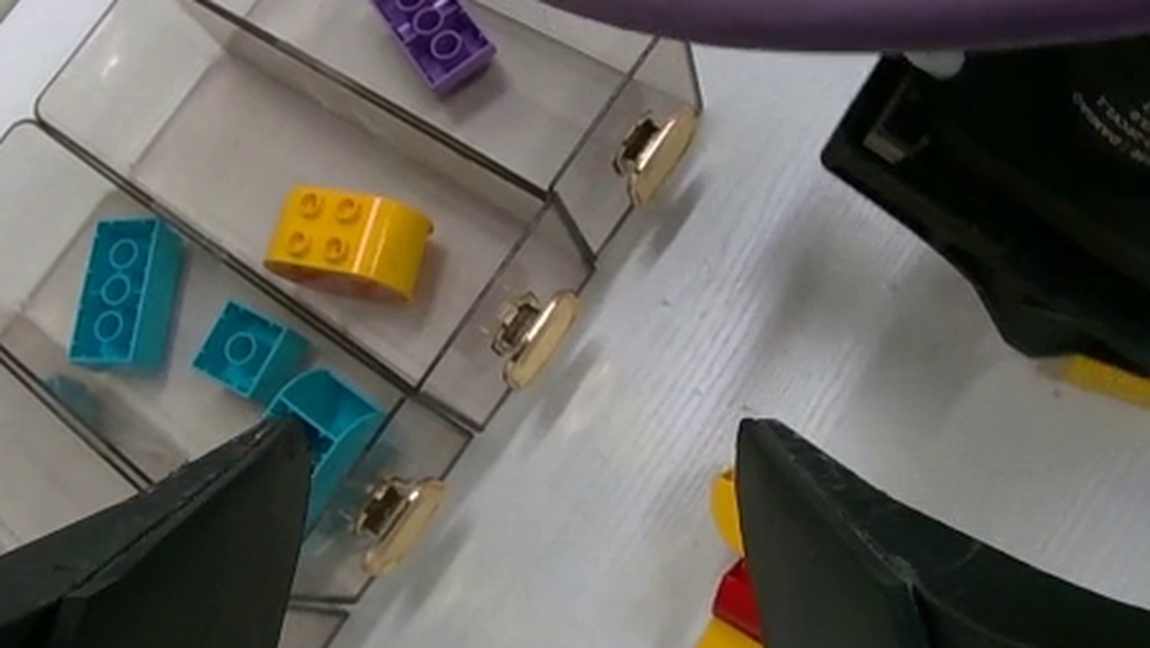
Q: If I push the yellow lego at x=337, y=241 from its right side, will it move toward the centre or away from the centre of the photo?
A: Away from the centre
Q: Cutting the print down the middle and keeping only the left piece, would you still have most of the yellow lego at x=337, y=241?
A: Yes
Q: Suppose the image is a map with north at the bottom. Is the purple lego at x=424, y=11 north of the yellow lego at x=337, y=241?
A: No
